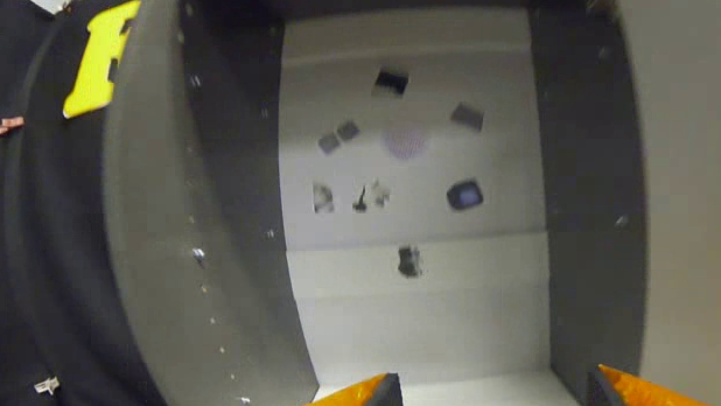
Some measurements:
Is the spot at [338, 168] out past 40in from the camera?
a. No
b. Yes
a
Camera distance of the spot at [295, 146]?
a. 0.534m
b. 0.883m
a
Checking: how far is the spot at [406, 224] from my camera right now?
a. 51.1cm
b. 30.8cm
a
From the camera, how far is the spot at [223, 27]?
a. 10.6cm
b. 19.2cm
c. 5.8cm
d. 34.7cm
d
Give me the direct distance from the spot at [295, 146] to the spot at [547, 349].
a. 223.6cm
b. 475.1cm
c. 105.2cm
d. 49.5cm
d
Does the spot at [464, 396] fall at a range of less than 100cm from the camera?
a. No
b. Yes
b
